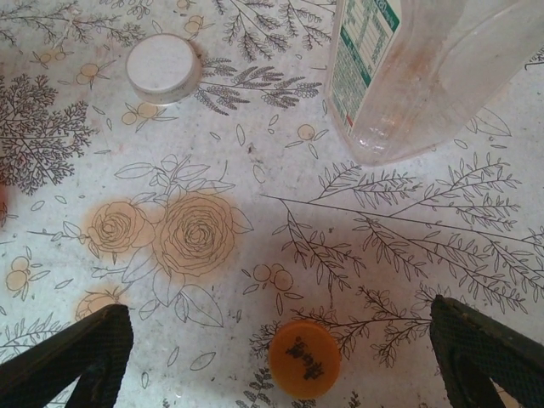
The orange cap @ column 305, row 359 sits 13.2 cm from the camera.
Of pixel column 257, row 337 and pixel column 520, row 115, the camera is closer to pixel column 257, row 337.
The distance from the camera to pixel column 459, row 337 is 8.0 cm.
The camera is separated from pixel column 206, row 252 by 15.9 cm.
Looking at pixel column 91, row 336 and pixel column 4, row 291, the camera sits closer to pixel column 91, row 336.
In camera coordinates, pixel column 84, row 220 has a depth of 16.6 cm.
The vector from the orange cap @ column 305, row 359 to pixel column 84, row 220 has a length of 12.6 cm.
